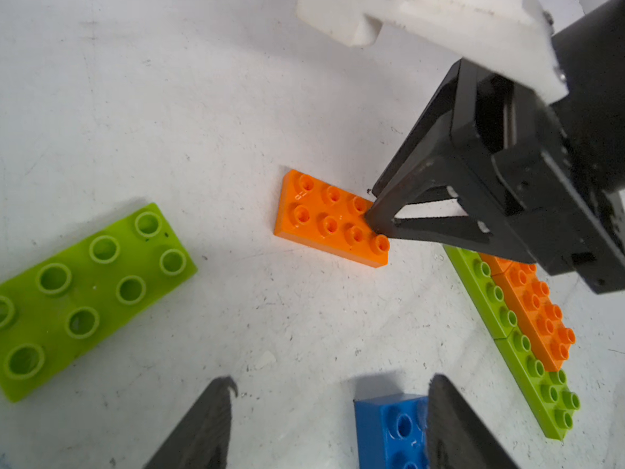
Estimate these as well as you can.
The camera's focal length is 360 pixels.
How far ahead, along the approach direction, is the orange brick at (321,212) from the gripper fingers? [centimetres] About 9.1 centimetres.
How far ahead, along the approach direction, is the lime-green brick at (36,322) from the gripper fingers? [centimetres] About 1.9 centimetres.
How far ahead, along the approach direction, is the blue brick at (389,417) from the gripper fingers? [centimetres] About 3.1 centimetres.
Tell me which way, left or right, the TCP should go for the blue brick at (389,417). Right.
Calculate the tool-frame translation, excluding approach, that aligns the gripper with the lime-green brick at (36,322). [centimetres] Left by 8.4 centimetres, up by 0.3 centimetres.
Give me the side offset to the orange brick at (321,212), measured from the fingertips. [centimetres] Right by 0.6 centimetres.
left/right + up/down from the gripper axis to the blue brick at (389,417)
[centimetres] Right by 3.3 centimetres, down by 6.1 centimetres.
